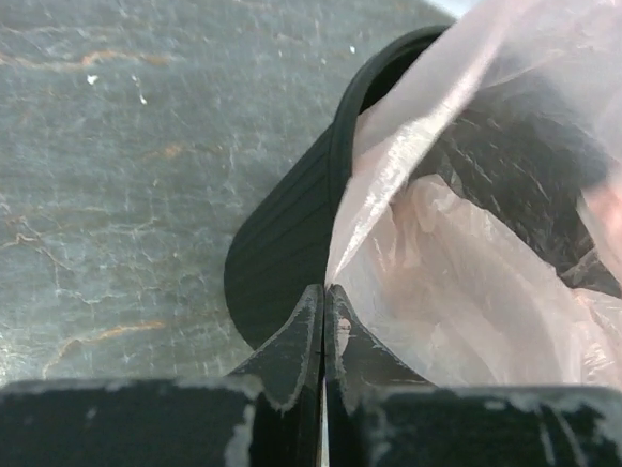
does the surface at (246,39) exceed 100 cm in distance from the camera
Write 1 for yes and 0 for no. 0
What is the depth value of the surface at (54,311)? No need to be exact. 38 cm.
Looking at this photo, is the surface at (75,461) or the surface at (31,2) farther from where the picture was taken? The surface at (31,2).
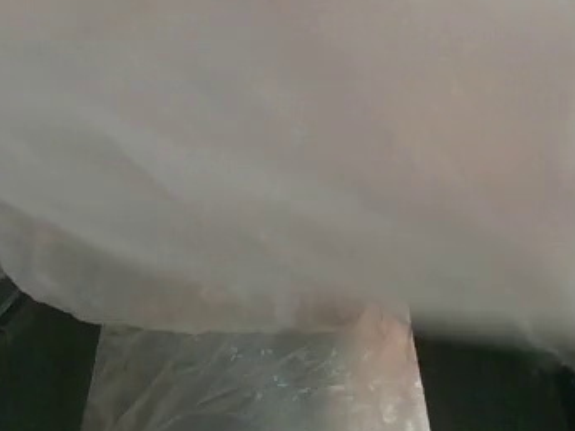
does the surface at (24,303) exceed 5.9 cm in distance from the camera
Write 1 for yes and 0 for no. 1
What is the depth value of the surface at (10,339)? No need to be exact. 9 cm.
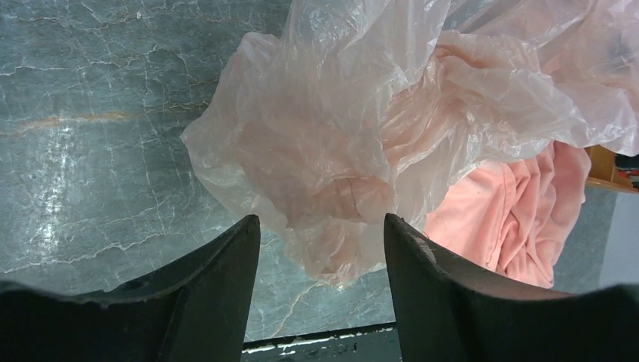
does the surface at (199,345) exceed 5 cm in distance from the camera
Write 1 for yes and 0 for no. 1
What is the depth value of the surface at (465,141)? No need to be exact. 17 cm.
